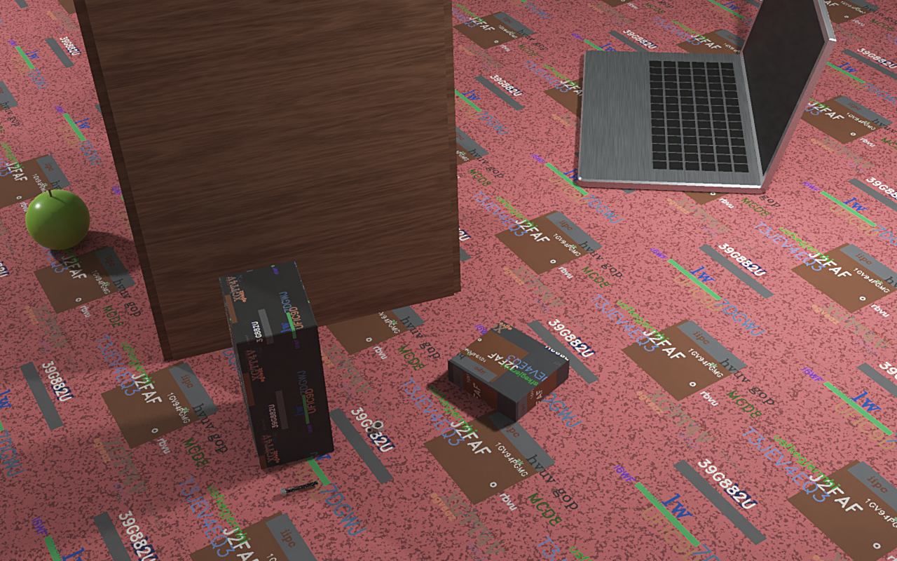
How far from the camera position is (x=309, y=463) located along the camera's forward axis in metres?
1.053

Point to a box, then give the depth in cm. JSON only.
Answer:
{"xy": [508, 370], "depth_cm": 110.1}

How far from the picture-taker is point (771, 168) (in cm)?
132.9

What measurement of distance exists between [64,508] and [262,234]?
11.97 inches

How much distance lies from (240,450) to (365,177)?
11.01 inches

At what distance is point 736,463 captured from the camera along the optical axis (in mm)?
1038

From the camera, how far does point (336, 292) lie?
117.8 centimetres

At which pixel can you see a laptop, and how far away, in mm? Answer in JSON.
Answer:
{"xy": [703, 107], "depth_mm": 1484}

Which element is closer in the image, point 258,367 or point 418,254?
point 258,367

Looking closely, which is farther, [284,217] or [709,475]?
[284,217]

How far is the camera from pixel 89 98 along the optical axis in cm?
157.7

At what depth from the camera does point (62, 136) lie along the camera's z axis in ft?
4.933

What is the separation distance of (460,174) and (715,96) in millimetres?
361

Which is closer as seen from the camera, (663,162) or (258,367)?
(258,367)

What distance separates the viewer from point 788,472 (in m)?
1.028

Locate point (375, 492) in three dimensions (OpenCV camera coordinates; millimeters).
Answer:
(-64, 186, 1025)

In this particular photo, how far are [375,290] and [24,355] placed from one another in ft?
1.183

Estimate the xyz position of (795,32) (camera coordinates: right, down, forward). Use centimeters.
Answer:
(40.2, -28.7, 135.1)

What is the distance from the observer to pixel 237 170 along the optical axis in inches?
41.59
